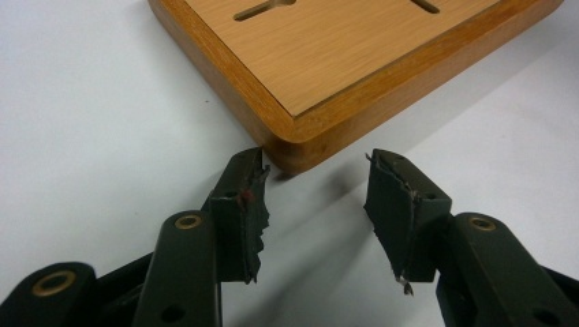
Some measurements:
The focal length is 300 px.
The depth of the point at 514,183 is 12.0 cm.
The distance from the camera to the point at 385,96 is 10.5 cm.
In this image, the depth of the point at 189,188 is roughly 11.1 cm.
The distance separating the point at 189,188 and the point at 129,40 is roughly 8.7 cm.
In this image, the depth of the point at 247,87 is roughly 9.9 cm.
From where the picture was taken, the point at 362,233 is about 10.7 cm away.
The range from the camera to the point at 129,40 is 14.3 cm.
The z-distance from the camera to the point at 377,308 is 9.6 cm.
